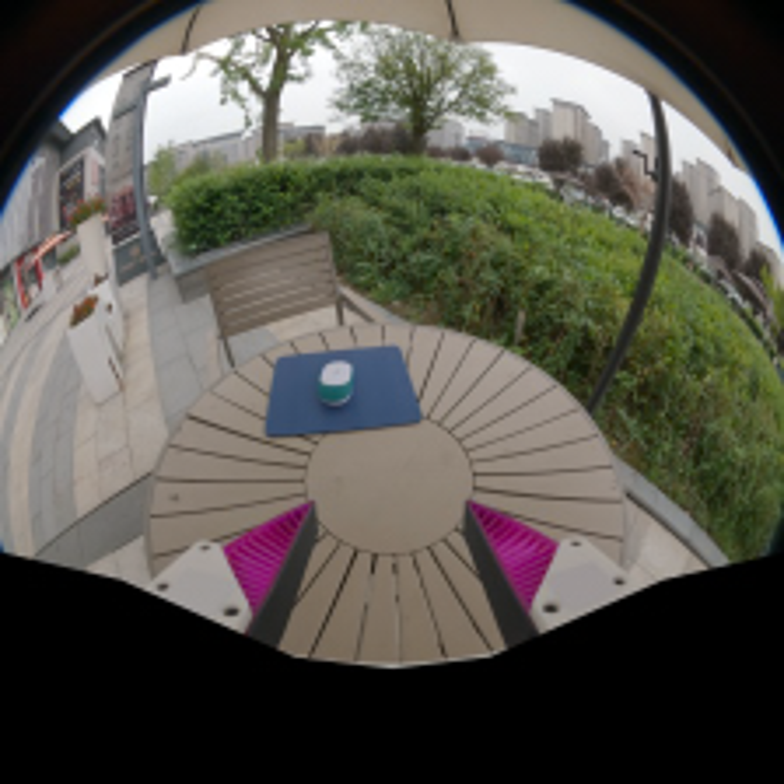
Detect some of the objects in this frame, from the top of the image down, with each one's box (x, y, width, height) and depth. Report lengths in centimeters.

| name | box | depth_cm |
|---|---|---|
| brown wooden chair | [206, 231, 172, 137] | 93.6 |
| blue placemat | [266, 346, 154, 92] | 52.9 |
| teal and white container | [318, 360, 36, 46] | 50.2 |

